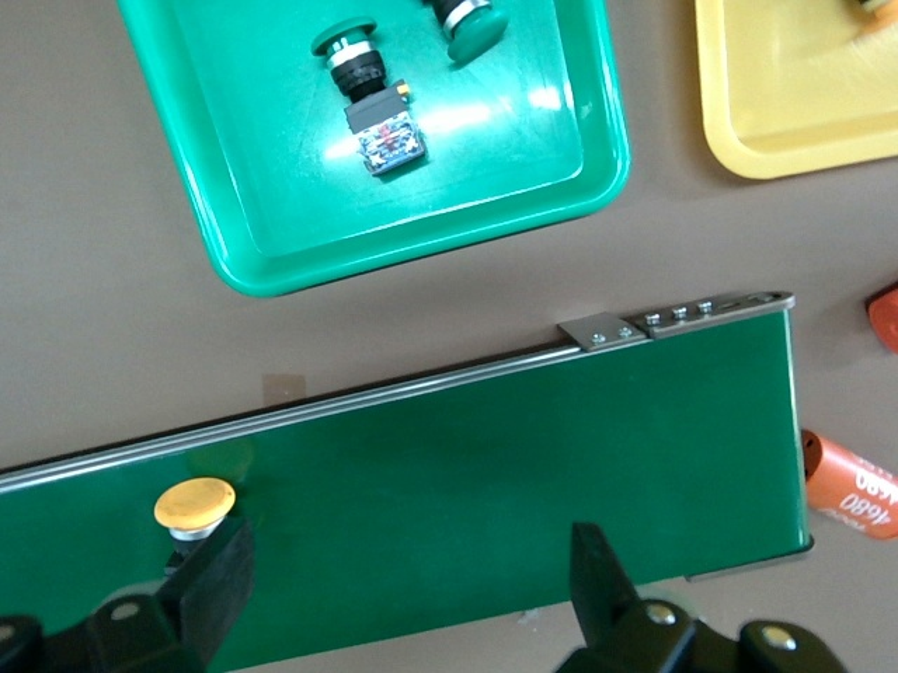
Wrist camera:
Question: How far is the yellow-capped button at (x=191, y=505) displaced sideways from the gripper fingers (cm)? Reply in plain English.
Answer: Lining my fingers up with the yellow-capped button at (x=191, y=505) takes a sideways move of 12.6 cm to the left.

Question: Is the green tray at (x=522, y=125) positioned to the left or right of the gripper in this frame? Reply in plain English.
Answer: The green tray at (x=522, y=125) is positioned to the gripper's right.

Question: How far away from the viewer does the yellow tray at (x=800, y=94) sit (cm)? Reply in plain English.
Answer: The scene depth at the yellow tray at (x=800, y=94) is 32.1 cm.

